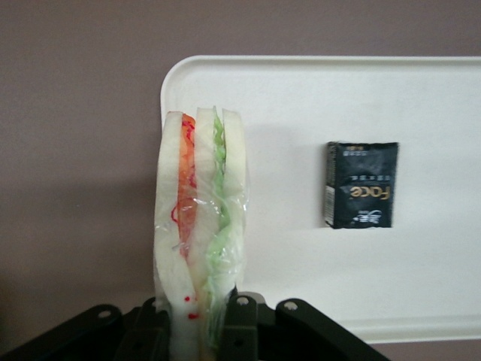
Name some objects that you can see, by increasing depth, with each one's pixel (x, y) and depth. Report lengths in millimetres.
1. black tissue packet: [361, 179]; 241 mm
2. white tray: [419, 278]; 287 mm

